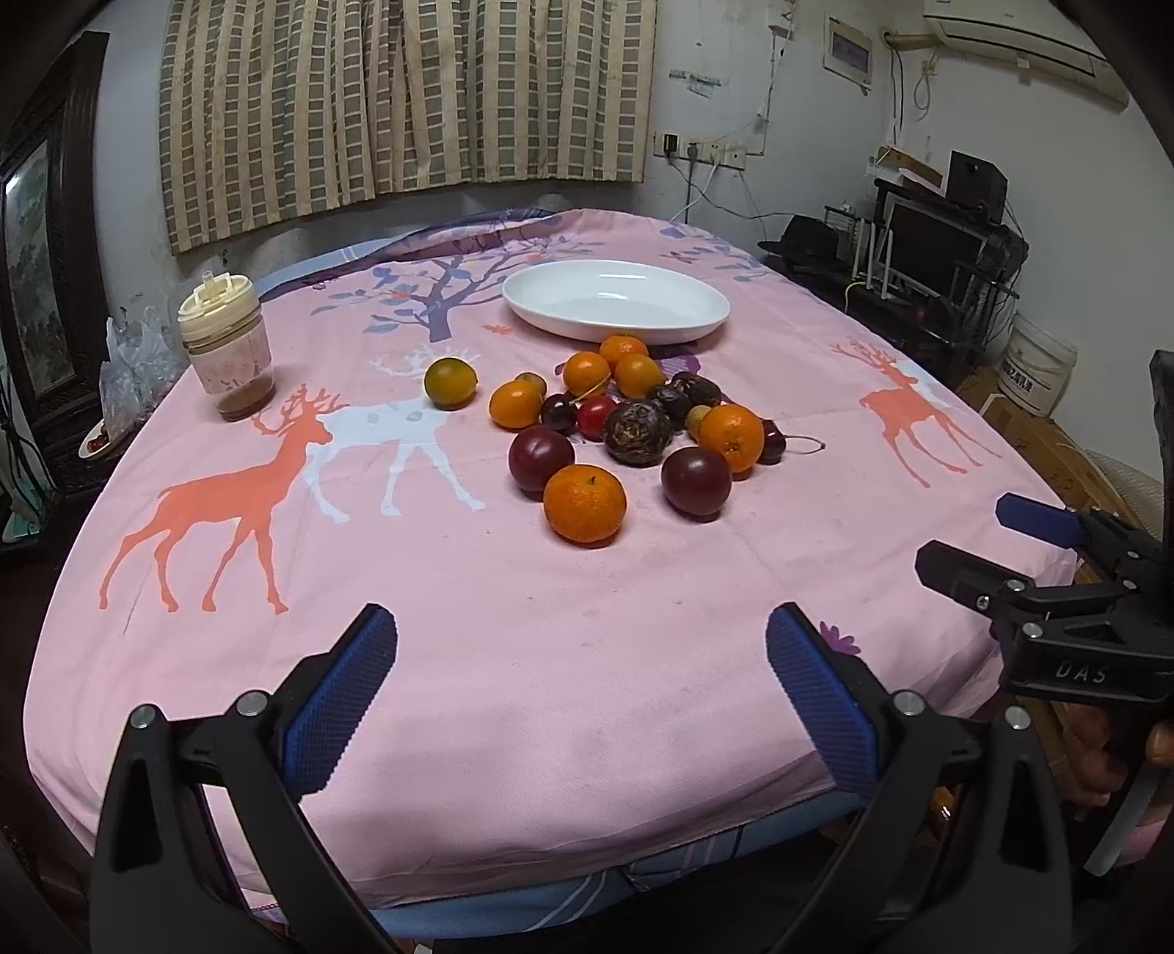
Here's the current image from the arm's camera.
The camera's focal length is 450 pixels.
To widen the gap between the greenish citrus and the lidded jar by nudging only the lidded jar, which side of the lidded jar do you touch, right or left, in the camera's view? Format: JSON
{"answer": "right"}

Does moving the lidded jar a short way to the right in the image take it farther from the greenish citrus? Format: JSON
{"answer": "no"}

